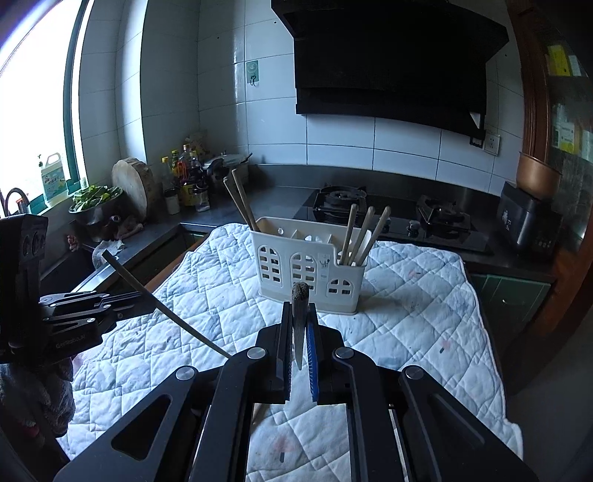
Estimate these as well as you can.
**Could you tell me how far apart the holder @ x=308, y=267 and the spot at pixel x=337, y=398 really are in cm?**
29.9

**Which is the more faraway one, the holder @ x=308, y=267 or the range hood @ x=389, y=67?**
range hood

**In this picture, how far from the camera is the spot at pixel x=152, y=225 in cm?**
81.7

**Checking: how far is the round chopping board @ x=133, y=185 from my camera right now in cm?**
73.6

